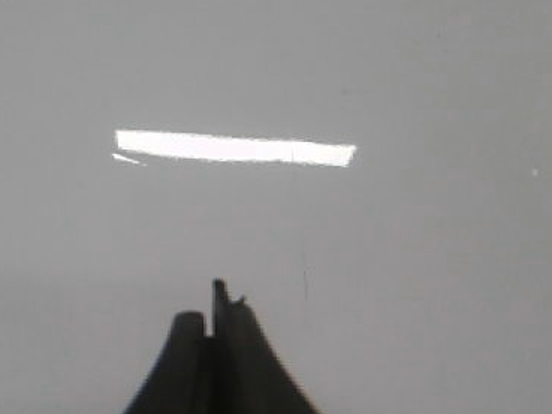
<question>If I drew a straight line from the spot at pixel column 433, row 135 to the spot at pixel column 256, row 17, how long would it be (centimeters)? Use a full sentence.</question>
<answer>Between the spot at pixel column 433, row 135 and the spot at pixel column 256, row 17, the distance is 10.5 cm.</answer>
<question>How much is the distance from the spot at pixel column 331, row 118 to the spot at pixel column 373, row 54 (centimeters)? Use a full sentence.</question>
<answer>Between the spot at pixel column 331, row 118 and the spot at pixel column 373, row 54, the distance is 3.9 cm.</answer>
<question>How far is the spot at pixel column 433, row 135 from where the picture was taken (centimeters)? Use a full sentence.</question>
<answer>From the lens, the spot at pixel column 433, row 135 is about 37.4 cm away.</answer>
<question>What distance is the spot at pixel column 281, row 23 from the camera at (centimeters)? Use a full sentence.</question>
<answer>Relative to the camera, the spot at pixel column 281, row 23 sits at a depth of 36.5 cm.</answer>
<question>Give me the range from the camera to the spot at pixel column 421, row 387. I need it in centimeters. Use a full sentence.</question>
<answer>Seen from the camera, the spot at pixel column 421, row 387 lies at a depth of 37.1 cm.</answer>
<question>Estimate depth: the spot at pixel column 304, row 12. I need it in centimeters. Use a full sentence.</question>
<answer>Relative to the camera, the spot at pixel column 304, row 12 sits at a depth of 36.7 cm.</answer>
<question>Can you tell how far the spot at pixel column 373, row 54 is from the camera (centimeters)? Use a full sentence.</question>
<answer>The scene depth at the spot at pixel column 373, row 54 is 37.1 cm.</answer>
